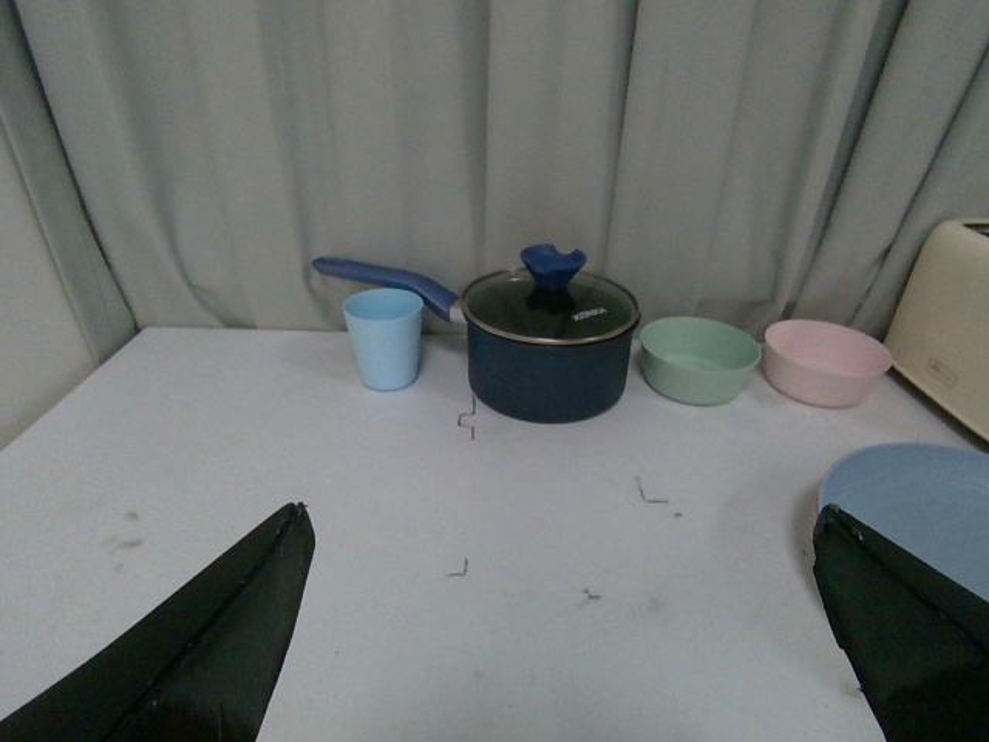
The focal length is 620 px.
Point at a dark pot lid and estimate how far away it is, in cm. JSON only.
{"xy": [584, 313], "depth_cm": 56.4}
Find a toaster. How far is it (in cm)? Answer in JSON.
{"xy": [938, 331], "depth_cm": 59.6}
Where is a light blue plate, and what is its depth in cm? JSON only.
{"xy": [918, 493], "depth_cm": 47.9}
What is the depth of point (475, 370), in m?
0.599
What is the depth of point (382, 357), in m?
0.600
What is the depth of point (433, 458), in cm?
53.8
